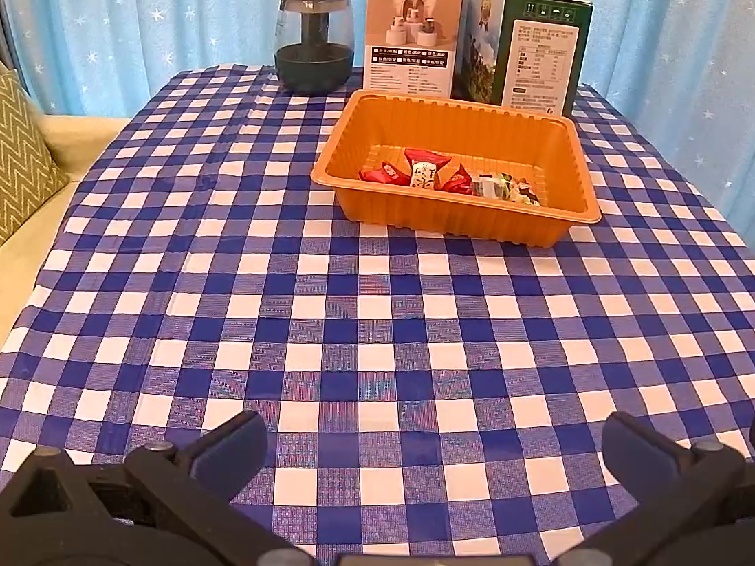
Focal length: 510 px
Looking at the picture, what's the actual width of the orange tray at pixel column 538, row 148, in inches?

10.8in

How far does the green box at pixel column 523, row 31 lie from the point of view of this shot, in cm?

60.1cm

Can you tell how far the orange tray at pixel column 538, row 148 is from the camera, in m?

0.614m

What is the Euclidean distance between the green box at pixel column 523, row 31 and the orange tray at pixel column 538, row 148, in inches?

6.4in

